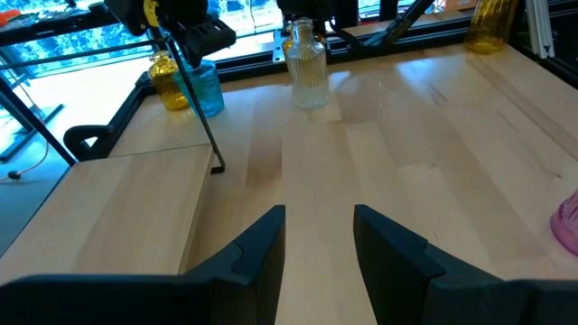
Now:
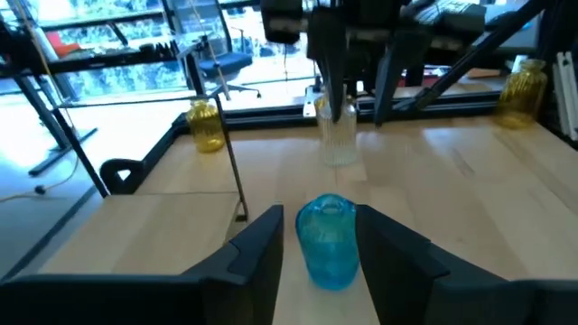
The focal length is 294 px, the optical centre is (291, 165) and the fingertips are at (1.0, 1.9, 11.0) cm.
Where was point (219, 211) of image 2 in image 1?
[193, 164]
